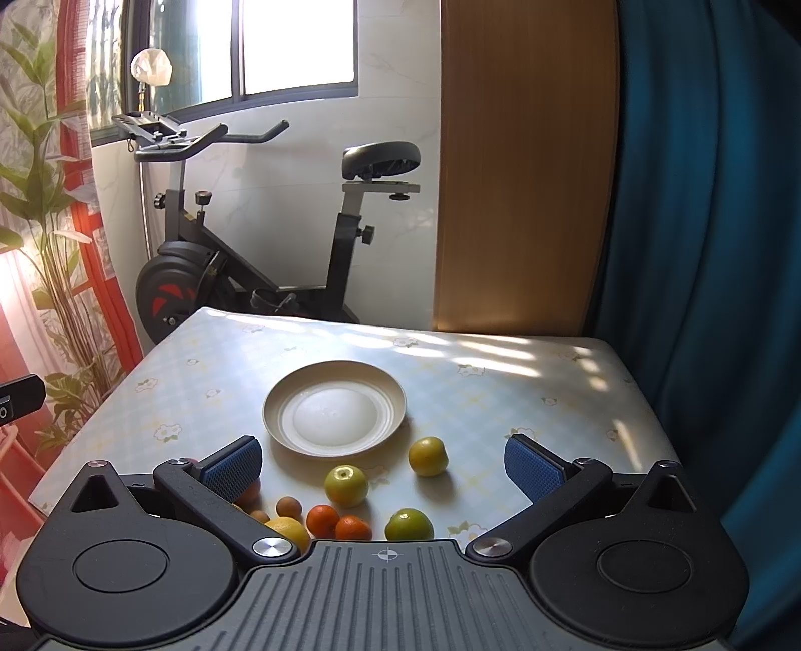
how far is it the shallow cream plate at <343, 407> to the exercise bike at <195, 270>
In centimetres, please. 85.7 cm.
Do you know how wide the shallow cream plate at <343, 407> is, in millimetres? 198 mm.
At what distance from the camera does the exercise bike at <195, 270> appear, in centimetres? 108.6 cm.
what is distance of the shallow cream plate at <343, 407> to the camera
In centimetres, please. 53.0 cm.
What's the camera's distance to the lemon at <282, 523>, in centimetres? 32.7 cm.
